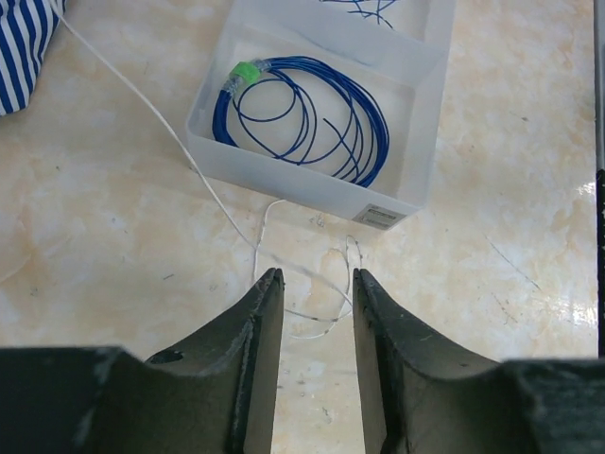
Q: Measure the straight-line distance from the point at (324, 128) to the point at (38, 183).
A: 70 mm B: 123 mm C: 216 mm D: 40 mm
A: C
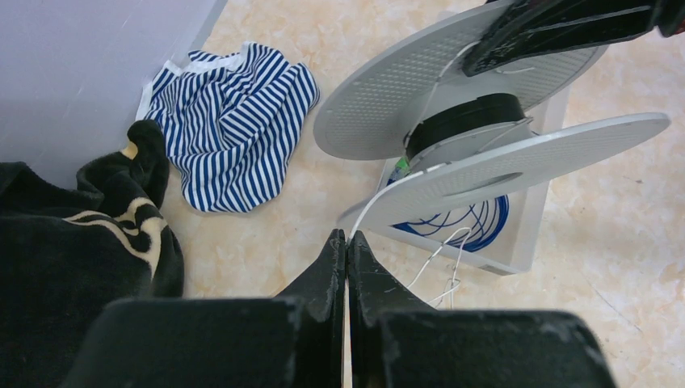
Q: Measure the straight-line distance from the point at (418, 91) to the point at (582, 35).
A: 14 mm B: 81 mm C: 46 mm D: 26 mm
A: B
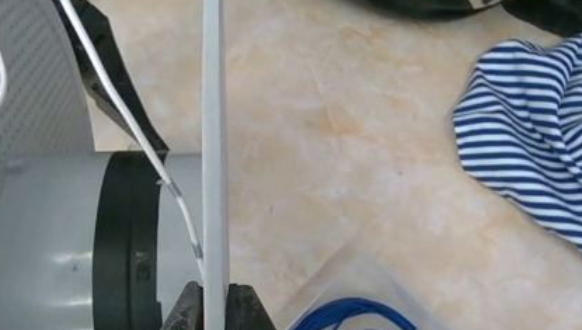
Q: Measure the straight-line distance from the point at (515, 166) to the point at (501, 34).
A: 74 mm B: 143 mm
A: B
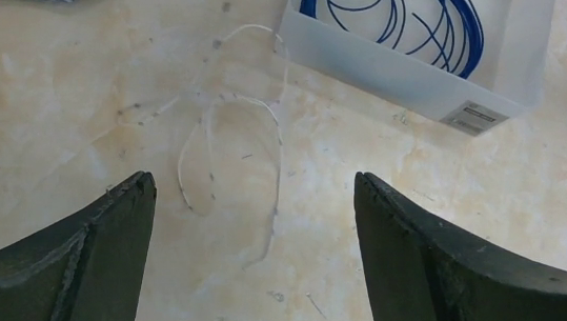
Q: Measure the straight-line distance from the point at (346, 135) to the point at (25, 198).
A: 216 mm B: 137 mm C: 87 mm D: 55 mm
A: A
